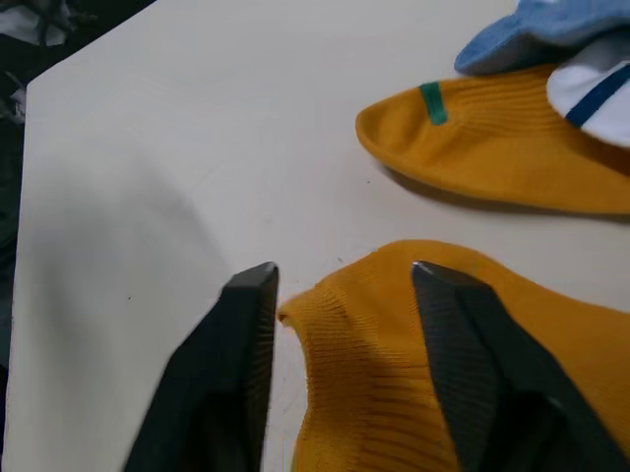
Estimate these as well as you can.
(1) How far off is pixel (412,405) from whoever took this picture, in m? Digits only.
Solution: 0.106
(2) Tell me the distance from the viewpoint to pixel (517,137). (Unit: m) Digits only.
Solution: 0.163
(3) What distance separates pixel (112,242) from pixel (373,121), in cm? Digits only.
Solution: 16.0
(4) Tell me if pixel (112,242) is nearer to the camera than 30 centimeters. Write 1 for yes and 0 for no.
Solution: 1
